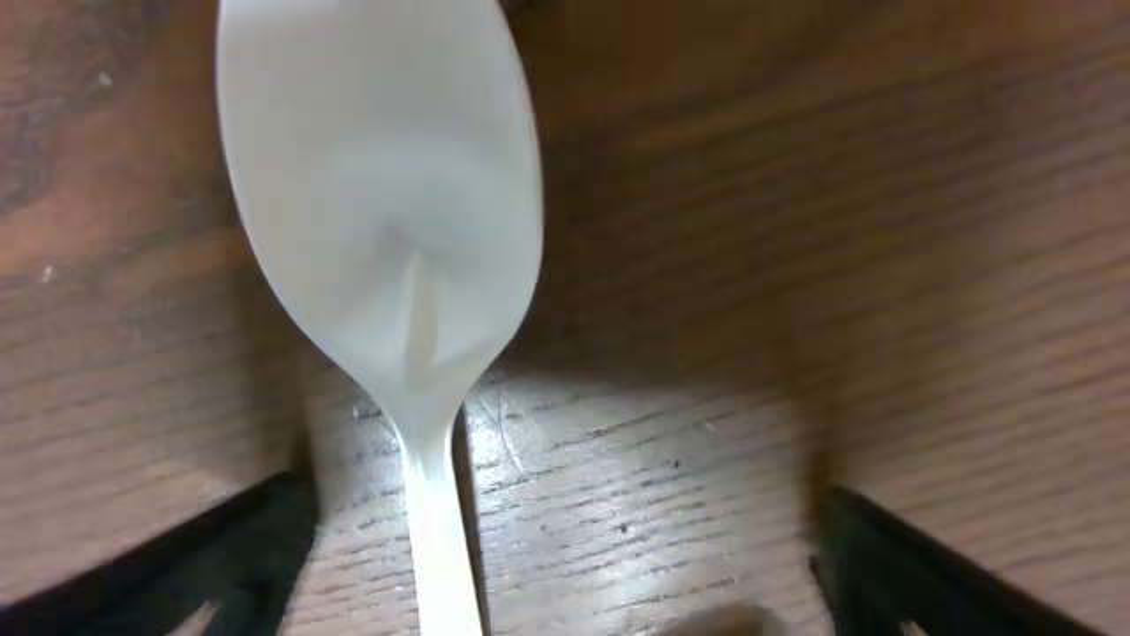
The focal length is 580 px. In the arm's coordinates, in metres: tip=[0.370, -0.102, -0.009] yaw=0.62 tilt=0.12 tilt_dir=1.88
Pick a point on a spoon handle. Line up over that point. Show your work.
Spoon handle: pixel (445, 594)
Where the gripper would land: (558, 522)
Offset right in the picture ≈ -0.020 m
Offset up in the picture ≈ -0.015 m
Picture right, in the arm's axes = (cos(yaw), sin(yaw)) = (cos(0.62), sin(0.62)) = (0.814, 0.581)
Picture up, in the arm's axes = (-sin(yaw), cos(yaw)) = (-0.581, 0.814)
Move = offset right × picture right + offset up × picture up = -0.020 × (0.814, 0.581) + (-0.015) × (-0.581, 0.814) = (-0.008, -0.024) m
Target = tip + move = (0.370, -0.102) + (-0.008, -0.024) = (0.362, -0.126) m
Distance to move = √((-0.008)² + (-0.024)²) = 0.025 m
Already lined up (within 0.02 m)? 0.025 ≥ 0.02, so no
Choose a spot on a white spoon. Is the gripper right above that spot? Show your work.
White spoon: pixel (378, 117)
Where the gripper would land: (558, 522)
Offset right in the picture ≈ -0.021 m
Offset up in the picture ≈ 0.063 m
Picture right, in the arm's axes = (cos(yaw), sin(yaw)) = (cos(0.62), sin(0.62)) = (0.814, 0.581)
Picture up, in the arm's axes = (-sin(yaw), cos(yaw)) = (-0.581, 0.814)
Move = offset right × picture right + offset up × picture up = -0.021 × (0.814, 0.581) + 0.063 × (-0.581, 0.814) = (-0.054, 0.039) m
Target = tip + move = (0.370, -0.102) + (-0.054, 0.039) = (0.316, -0.063) m
Distance to move = √((-0.054)² + 0.039²) = 0.067 m
Lined up (within 0.02 m)? 0.067 ≥ 0.02, so no
